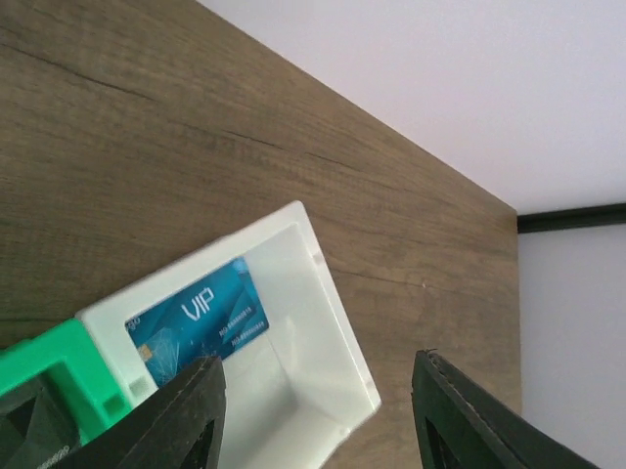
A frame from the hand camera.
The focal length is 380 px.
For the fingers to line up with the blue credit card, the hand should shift 63 mm left.
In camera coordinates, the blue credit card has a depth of 238 mm.
